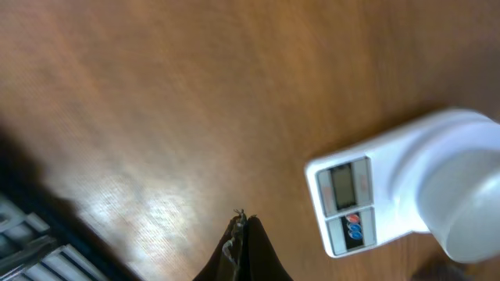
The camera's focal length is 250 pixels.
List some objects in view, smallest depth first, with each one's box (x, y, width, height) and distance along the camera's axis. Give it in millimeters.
- white cup: [417, 150, 83, 113], 220 mm
- white digital kitchen scale: [305, 109, 195, 153], 250 mm

